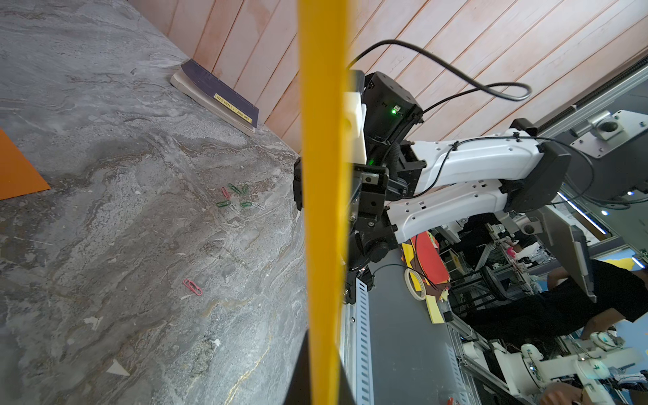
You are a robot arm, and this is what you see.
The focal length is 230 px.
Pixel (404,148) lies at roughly 33.7 cm from the camera.
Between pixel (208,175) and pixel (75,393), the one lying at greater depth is pixel (208,175).
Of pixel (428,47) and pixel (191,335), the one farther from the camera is pixel (428,47).
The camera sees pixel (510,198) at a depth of 38.8 cm.
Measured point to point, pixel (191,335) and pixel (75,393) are 9.4 cm apart.
